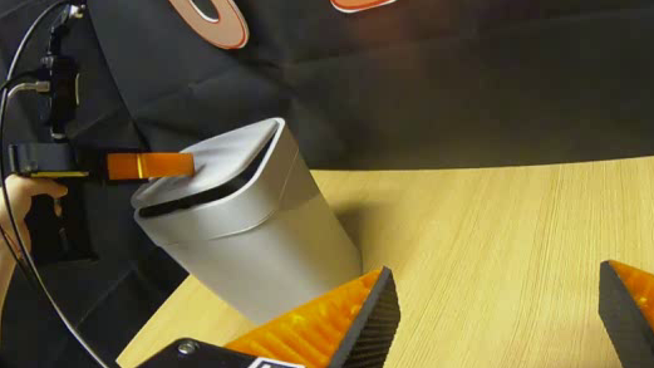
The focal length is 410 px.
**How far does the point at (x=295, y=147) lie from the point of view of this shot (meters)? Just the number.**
0.544

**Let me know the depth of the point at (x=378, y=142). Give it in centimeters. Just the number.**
74.3

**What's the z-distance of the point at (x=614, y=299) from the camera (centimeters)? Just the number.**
11.6

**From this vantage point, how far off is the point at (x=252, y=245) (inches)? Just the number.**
19.0

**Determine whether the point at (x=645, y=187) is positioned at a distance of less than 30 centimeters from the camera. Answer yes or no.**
No.

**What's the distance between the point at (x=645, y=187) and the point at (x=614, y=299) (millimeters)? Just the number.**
523

